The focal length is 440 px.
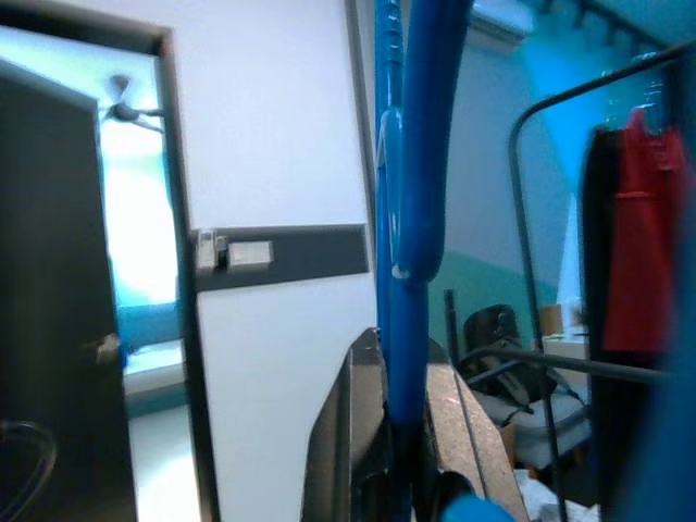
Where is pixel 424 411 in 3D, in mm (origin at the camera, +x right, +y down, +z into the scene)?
(13, 27, 76)

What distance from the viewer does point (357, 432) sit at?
68 mm

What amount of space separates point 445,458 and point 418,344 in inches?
0.70

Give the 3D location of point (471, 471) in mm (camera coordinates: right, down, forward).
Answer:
(19, 33, 66)

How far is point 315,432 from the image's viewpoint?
0.245 ft

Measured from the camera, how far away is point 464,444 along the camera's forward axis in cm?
7.2

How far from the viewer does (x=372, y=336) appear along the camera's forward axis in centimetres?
8.4

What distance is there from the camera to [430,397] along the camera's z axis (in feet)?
0.260

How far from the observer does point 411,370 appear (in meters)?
0.073

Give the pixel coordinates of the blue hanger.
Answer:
(411, 195)

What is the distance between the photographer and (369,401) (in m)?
0.072

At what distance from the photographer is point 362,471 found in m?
0.063
